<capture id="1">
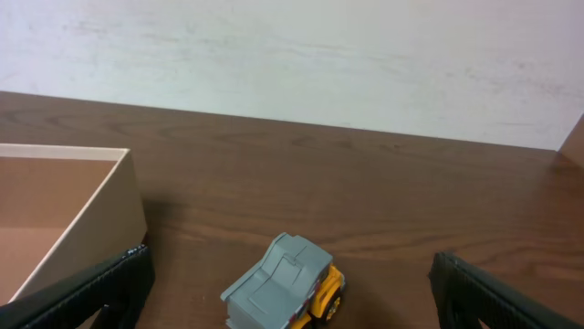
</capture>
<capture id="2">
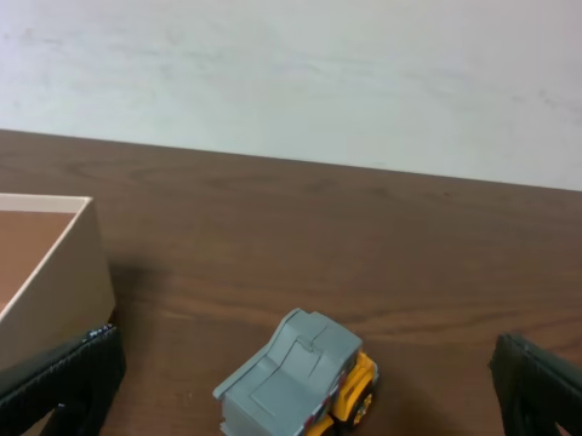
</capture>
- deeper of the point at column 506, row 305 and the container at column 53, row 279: the point at column 506, row 305
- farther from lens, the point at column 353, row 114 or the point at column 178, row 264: the point at column 353, row 114
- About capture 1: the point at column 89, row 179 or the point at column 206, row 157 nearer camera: the point at column 89, row 179
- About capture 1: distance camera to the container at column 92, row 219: 21 centimeters
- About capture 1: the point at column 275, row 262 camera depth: 22 centimeters
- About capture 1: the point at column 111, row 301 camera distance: 8 centimeters
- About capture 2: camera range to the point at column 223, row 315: 33 centimeters
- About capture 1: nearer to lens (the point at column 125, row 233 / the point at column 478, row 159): the point at column 125, row 233
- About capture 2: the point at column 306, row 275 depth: 38 centimeters
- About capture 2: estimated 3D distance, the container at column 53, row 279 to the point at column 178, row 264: 16 centimeters
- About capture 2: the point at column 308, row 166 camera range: 60 centimeters
